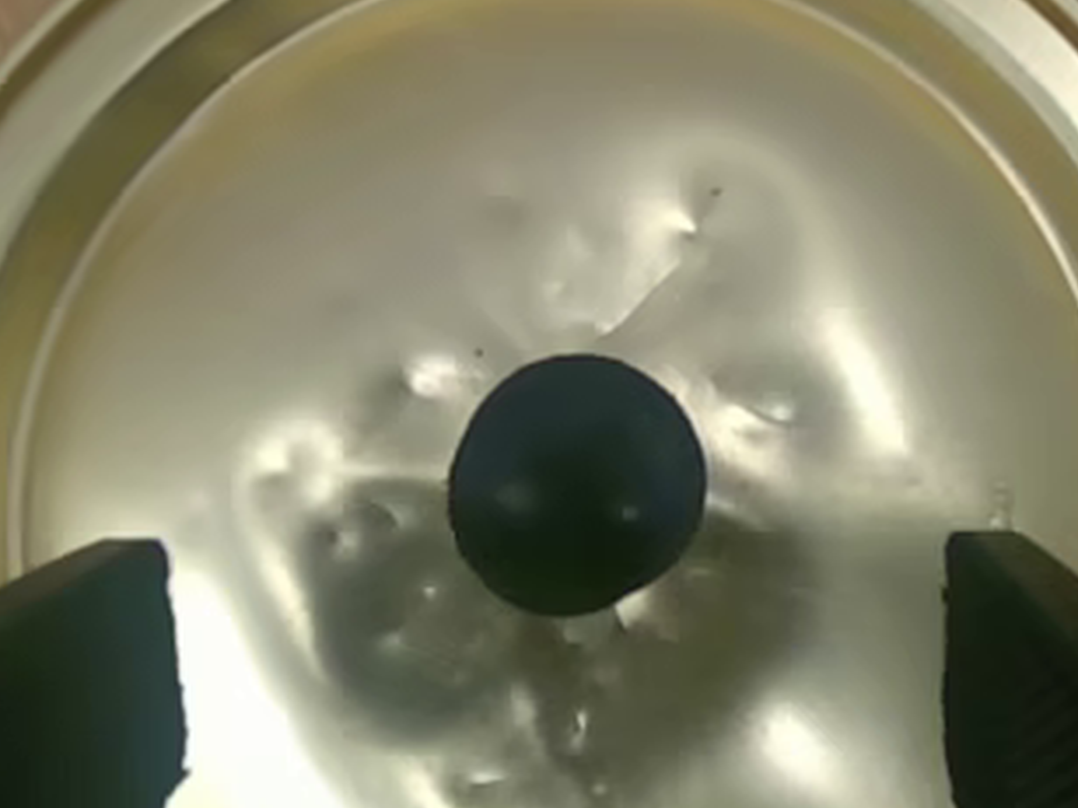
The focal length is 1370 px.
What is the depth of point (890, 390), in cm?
16.3
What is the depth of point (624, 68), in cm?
17.0
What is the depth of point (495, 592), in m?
0.152
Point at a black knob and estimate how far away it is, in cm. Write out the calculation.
Location: (575, 487)
Opposite edges: (577, 355), (577, 617)
Size in pixels = 617 - 355 = 262 px
True size ≈ 2.9 cm
Distance = focal length × true size / size in pixels = 1370 × 2.9 / 262 = 15.2 cm
